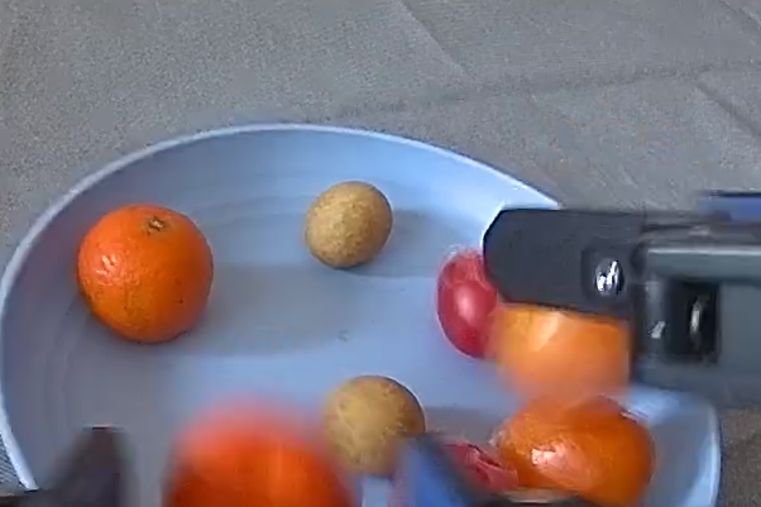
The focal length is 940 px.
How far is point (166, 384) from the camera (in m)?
0.26
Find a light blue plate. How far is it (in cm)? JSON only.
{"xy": [283, 330], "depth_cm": 27.9}
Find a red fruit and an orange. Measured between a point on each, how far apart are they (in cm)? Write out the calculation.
Red fruit: at (459, 319), depth ≈ 27.2 cm
Orange: at (143, 262), depth ≈ 25.4 cm
Difference in the image plane ≈ 9.1 cm
Depth difference = 27.2 − 25.4 = 1.8 cm
Distance = √(difference in the image plane² + depth difference²) = √(9.1² + 1.8²) = 9.3 cm
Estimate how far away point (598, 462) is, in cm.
22.1
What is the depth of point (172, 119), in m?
0.36
